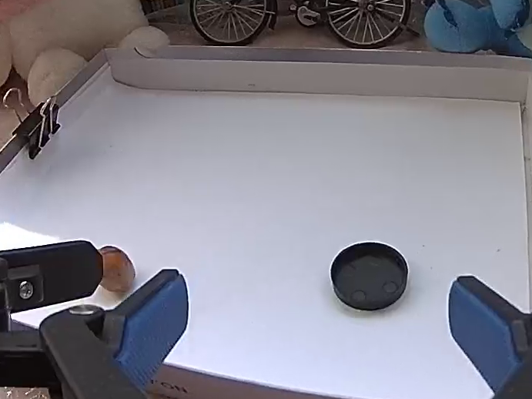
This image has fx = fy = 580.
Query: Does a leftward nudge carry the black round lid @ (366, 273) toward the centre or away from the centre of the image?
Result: Toward the centre
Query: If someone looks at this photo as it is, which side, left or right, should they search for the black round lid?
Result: Right
